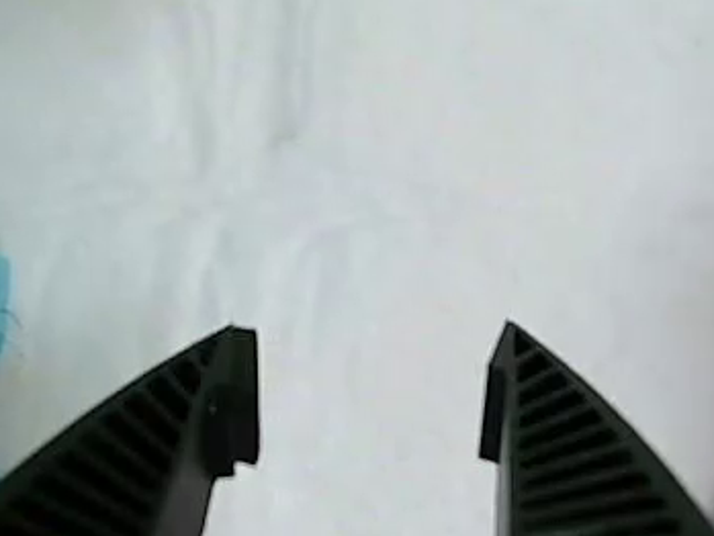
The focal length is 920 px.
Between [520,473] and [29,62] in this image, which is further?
[29,62]

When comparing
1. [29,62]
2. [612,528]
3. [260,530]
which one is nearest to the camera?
[612,528]

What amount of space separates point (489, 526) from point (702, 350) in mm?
68

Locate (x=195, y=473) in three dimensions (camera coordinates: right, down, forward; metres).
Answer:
(-0.019, 0.024, 0.111)

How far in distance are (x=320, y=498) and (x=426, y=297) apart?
60 millimetres

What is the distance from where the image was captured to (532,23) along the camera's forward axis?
200 mm

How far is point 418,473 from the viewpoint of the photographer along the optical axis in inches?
9.25

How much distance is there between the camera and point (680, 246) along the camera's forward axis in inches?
8.59

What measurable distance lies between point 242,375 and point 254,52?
0.10 metres

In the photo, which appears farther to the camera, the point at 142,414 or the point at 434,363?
the point at 434,363

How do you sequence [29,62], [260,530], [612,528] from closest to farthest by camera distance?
[612,528]
[29,62]
[260,530]

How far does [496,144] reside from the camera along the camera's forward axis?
208 mm

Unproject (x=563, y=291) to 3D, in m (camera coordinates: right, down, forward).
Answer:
(0.048, 0.005, 0.220)

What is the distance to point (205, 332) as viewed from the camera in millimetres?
220

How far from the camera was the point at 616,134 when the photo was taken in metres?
0.21

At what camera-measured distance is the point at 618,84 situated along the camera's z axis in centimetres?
20.5

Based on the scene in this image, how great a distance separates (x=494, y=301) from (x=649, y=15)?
7.2 cm

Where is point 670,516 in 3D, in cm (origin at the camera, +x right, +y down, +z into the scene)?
(3.1, 2.4, 9.4)

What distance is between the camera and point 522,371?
119mm

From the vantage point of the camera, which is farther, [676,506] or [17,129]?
[17,129]

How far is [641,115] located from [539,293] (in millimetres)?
46

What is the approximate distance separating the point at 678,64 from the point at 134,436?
0.15m

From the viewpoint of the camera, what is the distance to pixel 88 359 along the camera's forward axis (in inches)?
8.70
